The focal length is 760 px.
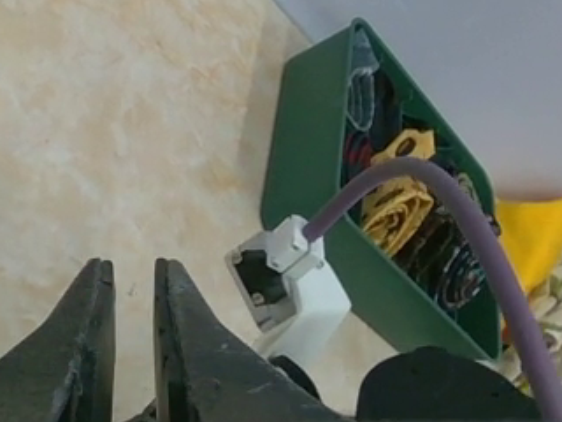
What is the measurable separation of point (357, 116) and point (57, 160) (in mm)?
312

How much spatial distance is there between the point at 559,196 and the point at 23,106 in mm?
792

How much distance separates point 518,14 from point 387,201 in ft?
0.944

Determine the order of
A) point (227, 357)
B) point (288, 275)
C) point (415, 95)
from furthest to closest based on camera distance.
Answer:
point (415, 95), point (288, 275), point (227, 357)

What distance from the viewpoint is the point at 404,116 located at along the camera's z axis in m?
0.817

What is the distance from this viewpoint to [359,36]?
72.7cm

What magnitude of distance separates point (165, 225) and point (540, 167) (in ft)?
2.025

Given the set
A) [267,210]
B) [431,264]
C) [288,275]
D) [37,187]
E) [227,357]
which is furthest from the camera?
[431,264]

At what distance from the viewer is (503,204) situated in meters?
1.053

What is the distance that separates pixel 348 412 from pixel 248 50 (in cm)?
66.8

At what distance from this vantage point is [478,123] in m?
0.971

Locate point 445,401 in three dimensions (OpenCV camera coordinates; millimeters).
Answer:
(52, 62, 266)

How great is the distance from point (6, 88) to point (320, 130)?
29.2cm

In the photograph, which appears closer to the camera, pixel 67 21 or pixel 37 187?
pixel 37 187

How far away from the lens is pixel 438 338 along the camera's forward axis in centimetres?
76.4

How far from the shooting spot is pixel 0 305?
16.71 inches

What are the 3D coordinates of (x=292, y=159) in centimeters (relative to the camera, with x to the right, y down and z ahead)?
(0.7, -4.6, 67.6)

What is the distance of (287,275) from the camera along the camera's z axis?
0.324 metres

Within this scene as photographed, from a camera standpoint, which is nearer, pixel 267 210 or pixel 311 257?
pixel 311 257

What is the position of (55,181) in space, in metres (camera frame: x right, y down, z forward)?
(-0.148, -0.019, 0.482)

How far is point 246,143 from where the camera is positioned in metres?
0.682

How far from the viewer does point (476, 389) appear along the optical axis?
0.271 meters

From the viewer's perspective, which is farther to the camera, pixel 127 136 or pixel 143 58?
pixel 143 58
